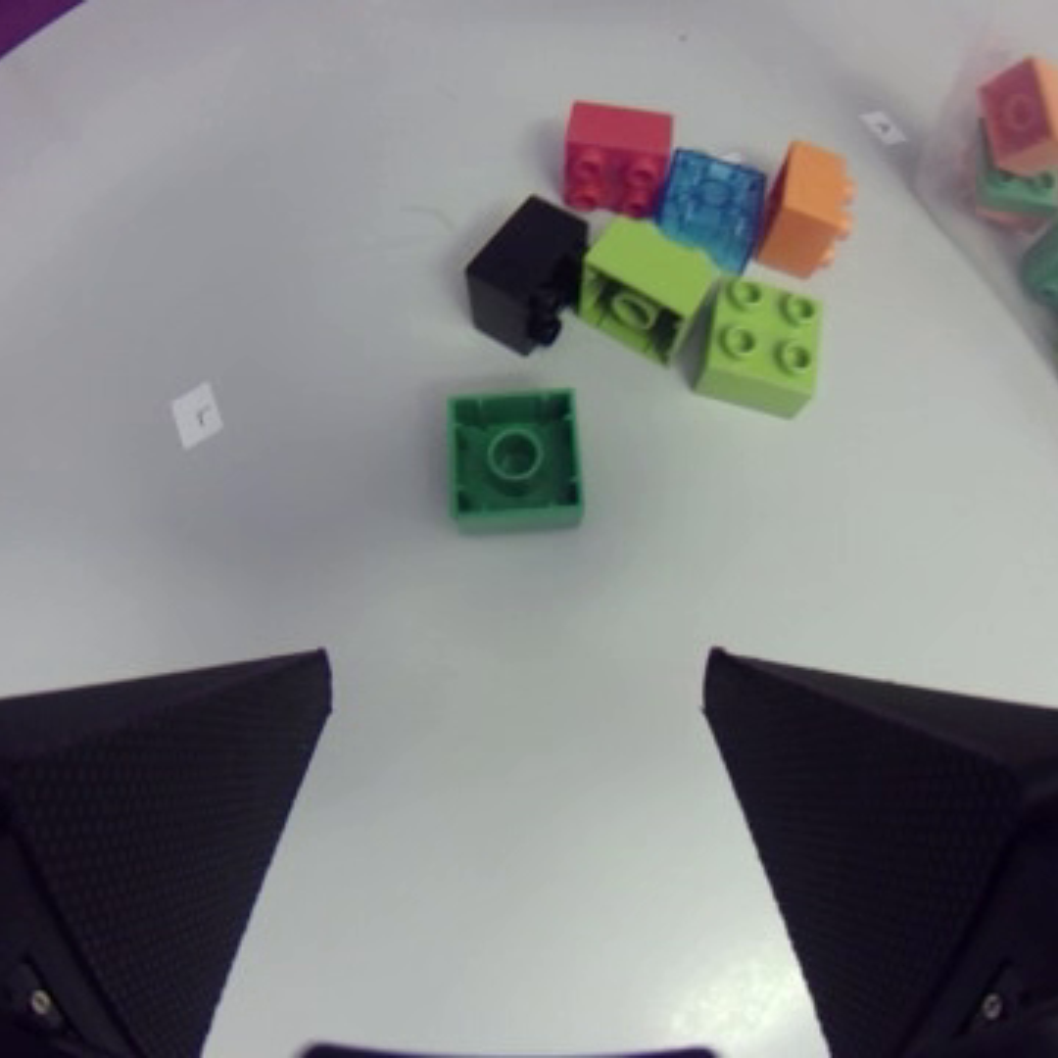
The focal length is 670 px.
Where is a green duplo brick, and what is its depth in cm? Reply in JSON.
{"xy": [648, 280], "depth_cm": 16.3}
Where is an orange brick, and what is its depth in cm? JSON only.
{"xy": [809, 221], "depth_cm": 17.2}
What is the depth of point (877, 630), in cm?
16.9
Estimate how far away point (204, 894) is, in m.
0.062
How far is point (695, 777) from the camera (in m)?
0.161
